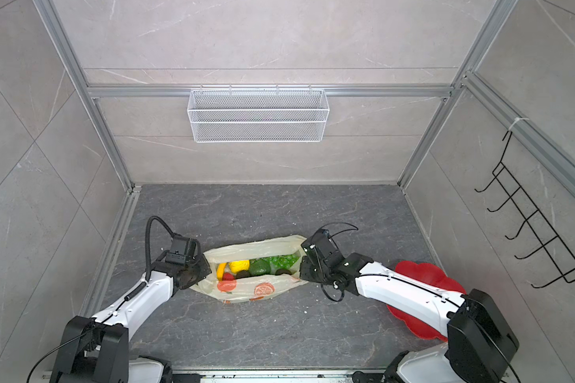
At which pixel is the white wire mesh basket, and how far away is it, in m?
(211, 118), 0.903 m
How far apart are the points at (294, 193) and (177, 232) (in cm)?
49.8
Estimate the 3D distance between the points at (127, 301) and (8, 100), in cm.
55.4
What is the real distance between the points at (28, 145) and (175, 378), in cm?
71.0
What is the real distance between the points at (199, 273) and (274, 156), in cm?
58.0
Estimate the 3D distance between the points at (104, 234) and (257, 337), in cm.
67.6
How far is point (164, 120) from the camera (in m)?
1.028
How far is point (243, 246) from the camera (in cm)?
88.2
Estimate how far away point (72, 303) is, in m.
0.901
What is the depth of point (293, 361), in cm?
79.7
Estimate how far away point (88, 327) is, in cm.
45.4
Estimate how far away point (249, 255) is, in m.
0.870
